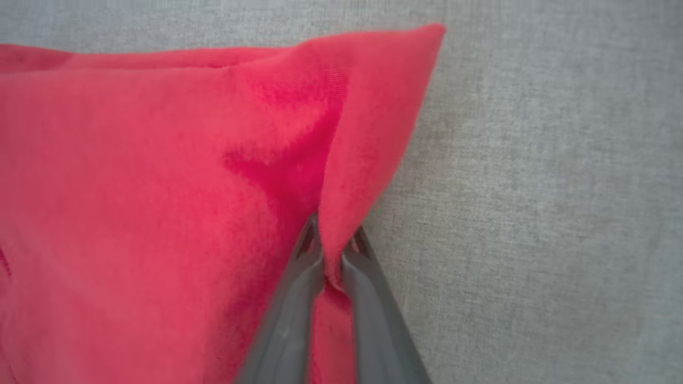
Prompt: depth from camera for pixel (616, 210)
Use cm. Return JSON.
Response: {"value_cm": 8.1}

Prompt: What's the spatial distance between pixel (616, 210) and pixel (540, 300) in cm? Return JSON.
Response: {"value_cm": 3.8}

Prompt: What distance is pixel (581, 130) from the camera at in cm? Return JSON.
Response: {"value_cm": 8.2}

